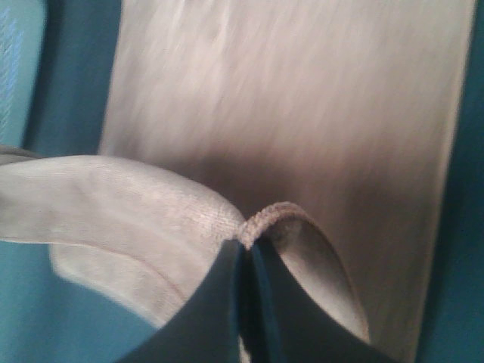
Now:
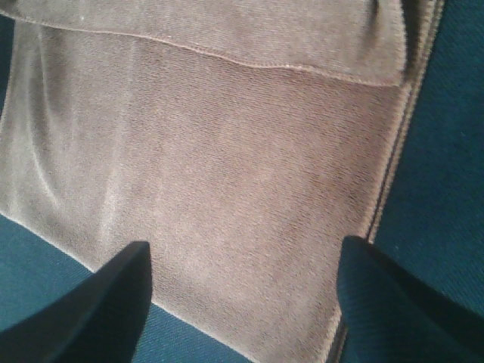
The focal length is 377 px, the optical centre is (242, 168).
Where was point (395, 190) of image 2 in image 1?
[457, 147]
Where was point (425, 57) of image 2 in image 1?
[468, 31]
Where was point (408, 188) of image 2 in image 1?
[469, 143]
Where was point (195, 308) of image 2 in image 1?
hidden
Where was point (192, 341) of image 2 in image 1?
hidden
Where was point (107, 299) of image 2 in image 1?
on the gripper
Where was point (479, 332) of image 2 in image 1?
on the gripper
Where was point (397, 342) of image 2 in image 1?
on the gripper
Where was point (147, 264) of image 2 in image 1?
on the gripper
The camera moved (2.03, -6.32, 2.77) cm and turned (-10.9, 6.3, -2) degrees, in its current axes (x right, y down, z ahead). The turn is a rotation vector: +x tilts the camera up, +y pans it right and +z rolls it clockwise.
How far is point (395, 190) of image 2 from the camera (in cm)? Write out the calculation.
Match in image 1: (457, 147)
Lens distortion: small
With the camera's turn undone = (457, 147) rotated by (10.9, -6.3, 2) degrees = (412, 83)
Disparity in y = 83 − 190 = -107 px
Pixels from centre = 83 − 168 = -85 px
Depth = (focal length × move down − pixels from centre × move ahead) ÷ disparity = (377 × (-6.32) − (-85) × 2.77) ÷ (-107) = (-2382.64 − (-235.45)) ÷ (-107) = -2147.19 ÷ (-107) = 20.1 cm
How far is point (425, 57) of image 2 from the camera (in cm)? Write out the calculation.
Match in image 1: (468, 31)
Lens distortion: small
With the camera's turn undone = (468, 31) rotated by (10.9, -6.3, 2) degrees = (438, -38)
Disparity in y = -38 − 57 = -95 px
Pixels from centre = -38 − 168 = -206 px
Depth = (focal length × move down − pixels from centre × move ahead) ÷ disparity = (377 × (-6.32) − (-206) × 2.77) ÷ (-95) = (-2382.64 − (-570.62)) ÷ (-95) = -1812.02 ÷ (-95) = 19.1 cm
